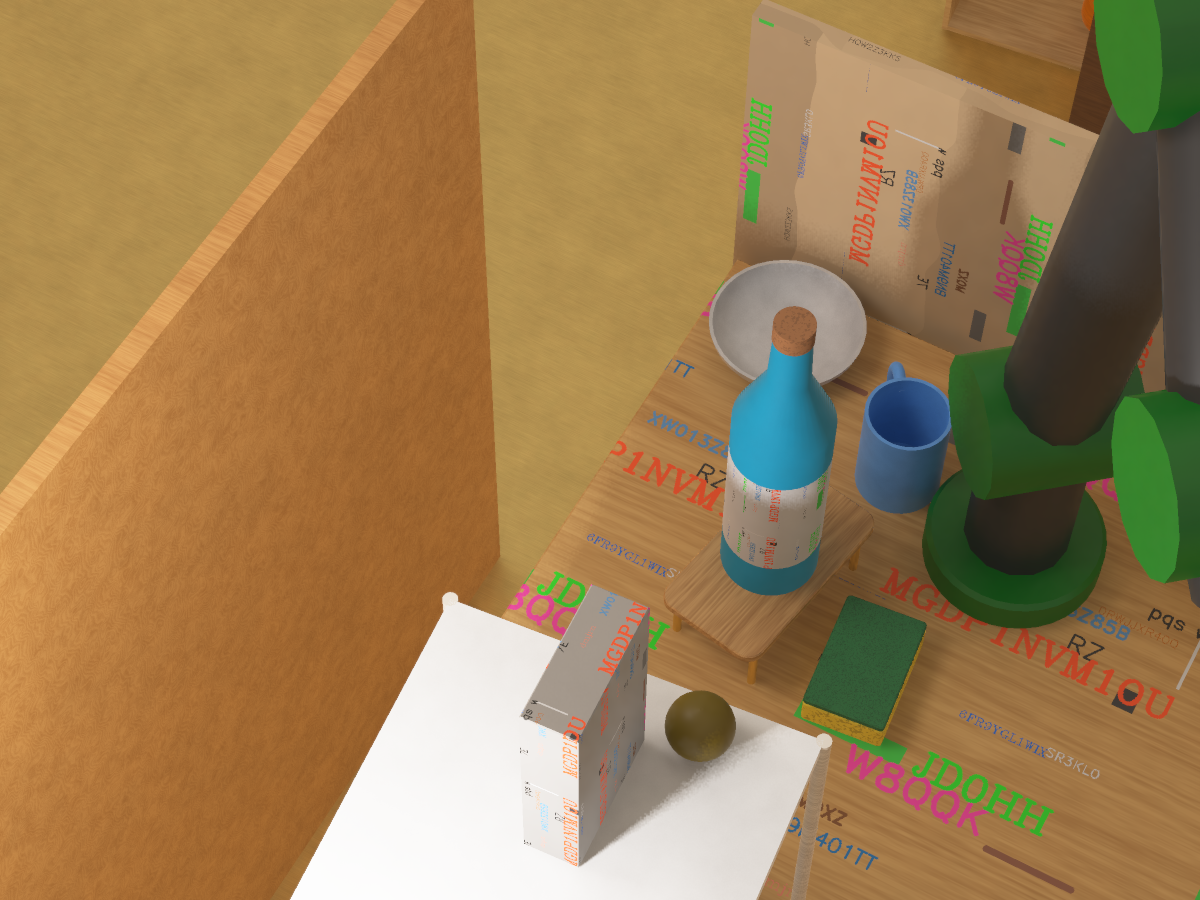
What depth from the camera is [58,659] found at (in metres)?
2.046

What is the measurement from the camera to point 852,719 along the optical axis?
6.676 ft

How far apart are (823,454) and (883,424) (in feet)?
0.895

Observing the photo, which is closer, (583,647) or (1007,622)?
(583,647)

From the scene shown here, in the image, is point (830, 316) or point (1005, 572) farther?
point (830, 316)

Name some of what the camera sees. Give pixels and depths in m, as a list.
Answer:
- ball [700, 726]: 1.688 m
- sponge [863, 670]: 2.055 m

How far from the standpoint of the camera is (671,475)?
218.9 cm

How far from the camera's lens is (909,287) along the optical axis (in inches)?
88.35

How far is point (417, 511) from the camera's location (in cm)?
266.6

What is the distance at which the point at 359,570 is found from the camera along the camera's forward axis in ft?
8.477

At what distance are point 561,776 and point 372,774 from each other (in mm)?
180

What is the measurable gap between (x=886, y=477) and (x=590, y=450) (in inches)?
38.06

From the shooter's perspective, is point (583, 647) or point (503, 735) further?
point (503, 735)

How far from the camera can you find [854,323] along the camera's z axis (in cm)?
224.7

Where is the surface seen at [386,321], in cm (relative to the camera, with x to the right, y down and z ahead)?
(-18.8, -11.3, 237.1)

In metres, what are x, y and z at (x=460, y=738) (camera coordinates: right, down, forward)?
(-0.090, 0.186, 1.730)

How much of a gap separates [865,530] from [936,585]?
8.3 centimetres

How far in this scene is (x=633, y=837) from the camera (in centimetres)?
169.2
